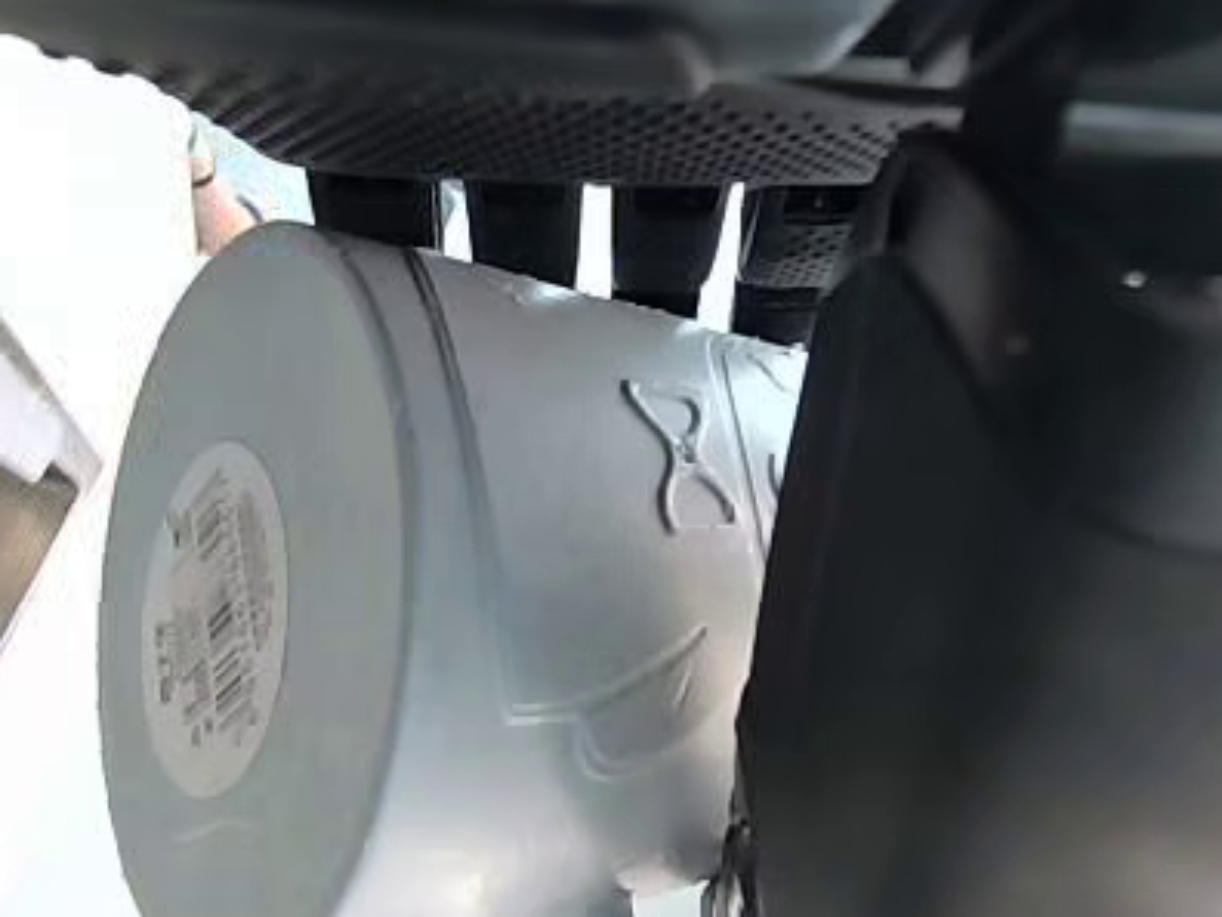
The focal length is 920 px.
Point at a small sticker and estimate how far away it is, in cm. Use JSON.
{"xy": [214, 591], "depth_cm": 9.1}
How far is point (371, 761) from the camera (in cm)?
7.1
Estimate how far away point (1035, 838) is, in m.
0.051
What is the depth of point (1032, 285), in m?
0.046
